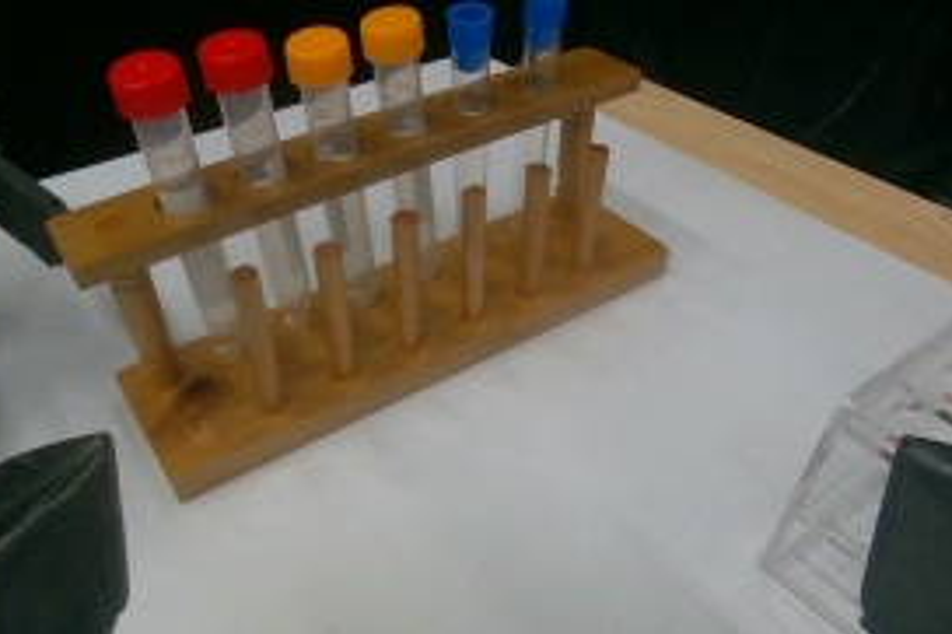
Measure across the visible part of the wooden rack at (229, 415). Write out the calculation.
Physical size: about 21.4 cm
Edges: (138, 350), (591, 144)
Apparent size = sqrt((591 - 138)^2 + (350 - 144)^2) = 498 px
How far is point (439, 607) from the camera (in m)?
0.240
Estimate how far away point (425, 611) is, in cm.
23.9
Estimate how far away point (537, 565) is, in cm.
24.8
